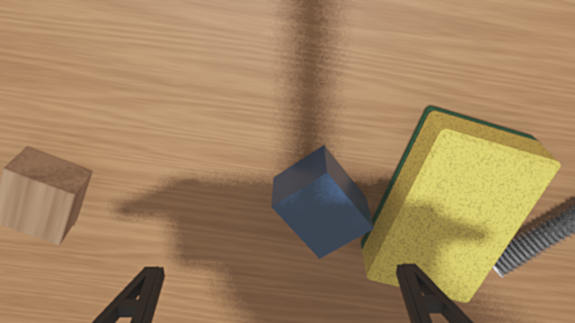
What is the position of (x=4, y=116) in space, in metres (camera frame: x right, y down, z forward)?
(-0.141, -0.023, 0.238)

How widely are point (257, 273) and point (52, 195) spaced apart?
0.399 feet

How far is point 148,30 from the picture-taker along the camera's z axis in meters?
0.22

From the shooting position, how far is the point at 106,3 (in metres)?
0.21

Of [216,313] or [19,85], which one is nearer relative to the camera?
[19,85]

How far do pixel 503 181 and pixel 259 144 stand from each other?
117mm

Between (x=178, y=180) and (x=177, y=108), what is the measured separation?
42mm

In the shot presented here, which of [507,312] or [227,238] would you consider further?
[507,312]

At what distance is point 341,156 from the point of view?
0.810ft

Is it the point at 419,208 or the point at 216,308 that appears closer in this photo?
the point at 419,208

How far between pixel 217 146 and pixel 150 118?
0.04 m

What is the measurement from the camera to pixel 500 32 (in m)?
0.21

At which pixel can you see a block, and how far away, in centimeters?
(41, 195), 23.2 centimeters

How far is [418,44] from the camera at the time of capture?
0.22m

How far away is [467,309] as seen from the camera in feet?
0.98

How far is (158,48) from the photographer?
0.722 feet

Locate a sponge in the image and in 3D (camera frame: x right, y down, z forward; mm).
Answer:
(455, 201), at (79, 19, 223)

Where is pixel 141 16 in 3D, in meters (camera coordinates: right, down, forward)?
(-0.065, -0.065, 0.213)

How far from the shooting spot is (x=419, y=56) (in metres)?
0.22
